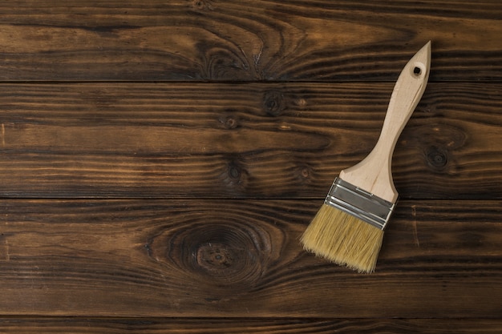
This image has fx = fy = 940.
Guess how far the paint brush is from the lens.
The camera is 78.5 cm from the paint brush.

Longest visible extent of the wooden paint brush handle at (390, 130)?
13.5 cm.

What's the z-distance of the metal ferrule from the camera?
I'd say 78.8 cm.

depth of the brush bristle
The camera is 78.9 cm from the brush bristle.

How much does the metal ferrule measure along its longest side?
It's 5.5 cm long.

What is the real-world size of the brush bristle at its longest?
Probably 6.3 cm.

